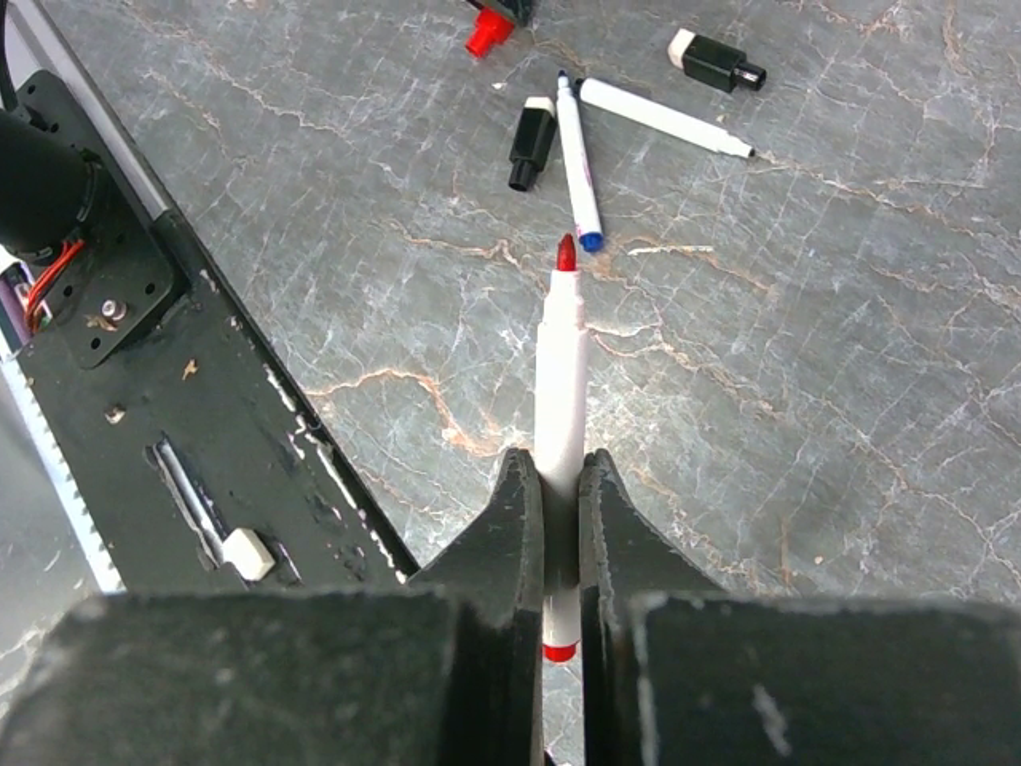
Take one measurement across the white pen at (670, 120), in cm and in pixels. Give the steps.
Physical size: about 8.0 cm
Edge pixels: (578, 86), (755, 152)
Size in the image = sqrt((755 - 578)^2 + (152 - 86)^2) = 189 px
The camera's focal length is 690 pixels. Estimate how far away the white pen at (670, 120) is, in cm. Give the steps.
Depth = focal length * physical size / size in the image = 690 * 8.0 / 189 = 29.2 cm
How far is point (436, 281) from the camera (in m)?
0.301
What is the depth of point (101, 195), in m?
0.359
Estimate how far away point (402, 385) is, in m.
0.295
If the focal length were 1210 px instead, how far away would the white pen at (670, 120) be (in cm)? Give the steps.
Depth = focal length * physical size / size in the image = 1210 * 8.0 / 189 = 51.2 cm
